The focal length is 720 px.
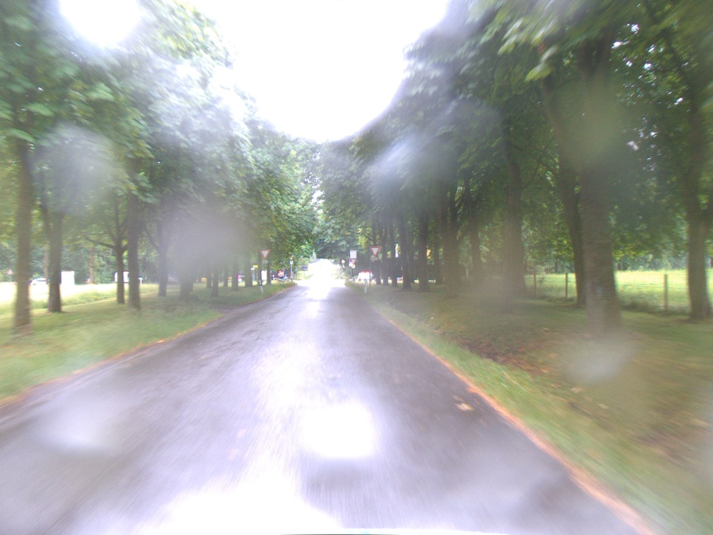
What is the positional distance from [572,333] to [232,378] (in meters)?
10.1

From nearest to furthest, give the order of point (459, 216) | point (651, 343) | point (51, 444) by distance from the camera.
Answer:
point (51, 444), point (651, 343), point (459, 216)

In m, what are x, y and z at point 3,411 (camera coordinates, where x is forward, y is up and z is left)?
(8.23, -1.59, 4.09)

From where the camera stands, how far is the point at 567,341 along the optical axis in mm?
16166

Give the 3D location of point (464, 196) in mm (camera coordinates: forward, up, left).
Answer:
(58739, 5475, -8785)

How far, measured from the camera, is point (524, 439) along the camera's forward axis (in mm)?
6740

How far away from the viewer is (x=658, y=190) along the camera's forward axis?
28456 mm

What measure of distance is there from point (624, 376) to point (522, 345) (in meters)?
5.75

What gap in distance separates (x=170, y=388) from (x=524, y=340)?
10388 millimetres

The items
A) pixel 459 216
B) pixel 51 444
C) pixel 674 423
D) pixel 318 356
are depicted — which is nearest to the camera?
pixel 51 444

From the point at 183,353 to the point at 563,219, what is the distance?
24.9m

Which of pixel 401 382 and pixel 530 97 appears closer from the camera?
pixel 401 382

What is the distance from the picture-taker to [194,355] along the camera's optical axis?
41.9 feet

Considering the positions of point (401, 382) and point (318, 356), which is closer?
point (401, 382)

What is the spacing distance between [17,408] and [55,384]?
176 centimetres

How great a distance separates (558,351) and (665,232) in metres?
15.2

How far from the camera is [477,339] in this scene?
19.5m

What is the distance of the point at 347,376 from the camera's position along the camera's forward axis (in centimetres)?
1031

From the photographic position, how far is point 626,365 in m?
12.0

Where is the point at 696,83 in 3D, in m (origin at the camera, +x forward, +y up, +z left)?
(17.78, 4.29, -8.28)

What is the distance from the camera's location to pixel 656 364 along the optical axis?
37.9ft

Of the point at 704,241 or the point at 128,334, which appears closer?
the point at 128,334

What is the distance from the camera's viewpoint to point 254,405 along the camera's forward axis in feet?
26.0
